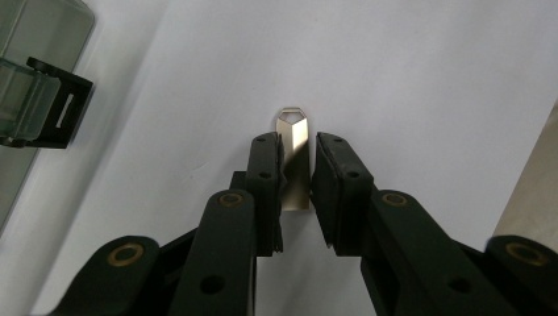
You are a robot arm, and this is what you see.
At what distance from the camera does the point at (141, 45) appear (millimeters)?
108 mm.
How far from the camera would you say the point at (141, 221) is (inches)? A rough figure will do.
4 in.
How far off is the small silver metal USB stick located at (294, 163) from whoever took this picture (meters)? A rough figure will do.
0.10 m.
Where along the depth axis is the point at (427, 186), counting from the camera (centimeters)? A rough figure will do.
12 cm.
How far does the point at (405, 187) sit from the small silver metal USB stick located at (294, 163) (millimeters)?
49 mm.
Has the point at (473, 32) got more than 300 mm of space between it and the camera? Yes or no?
No.
